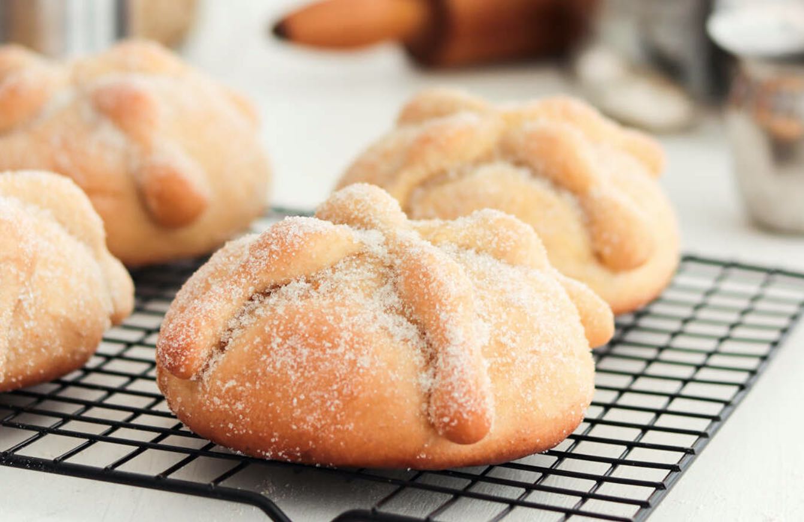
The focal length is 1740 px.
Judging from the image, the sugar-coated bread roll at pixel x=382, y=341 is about 4 inches long.
